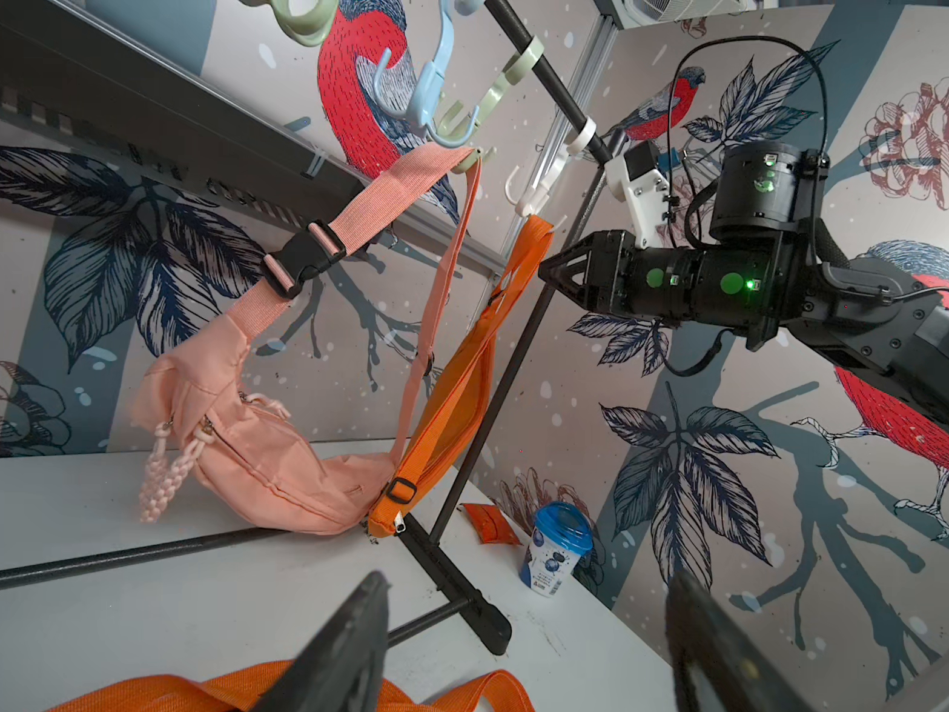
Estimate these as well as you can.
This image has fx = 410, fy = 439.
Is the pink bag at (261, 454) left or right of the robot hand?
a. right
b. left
b
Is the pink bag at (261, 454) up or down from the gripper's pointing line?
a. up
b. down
b
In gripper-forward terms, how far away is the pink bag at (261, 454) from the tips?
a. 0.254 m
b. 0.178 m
a
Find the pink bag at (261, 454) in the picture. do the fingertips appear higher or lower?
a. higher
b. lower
b
